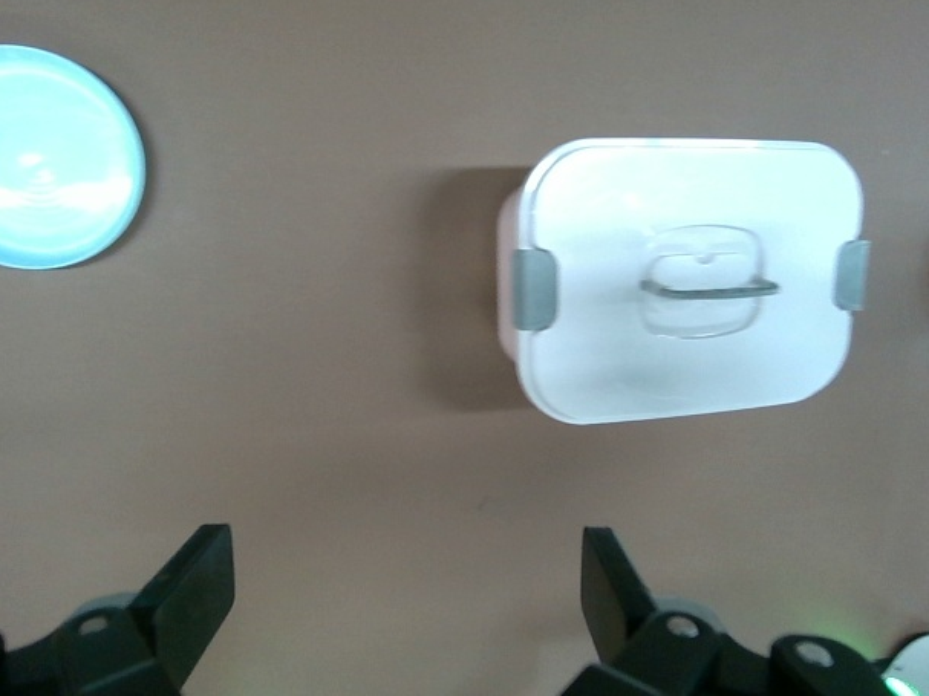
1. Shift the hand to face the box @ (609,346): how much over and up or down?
150 mm to the right, then 23 mm up
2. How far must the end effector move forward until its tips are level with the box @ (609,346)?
341 mm
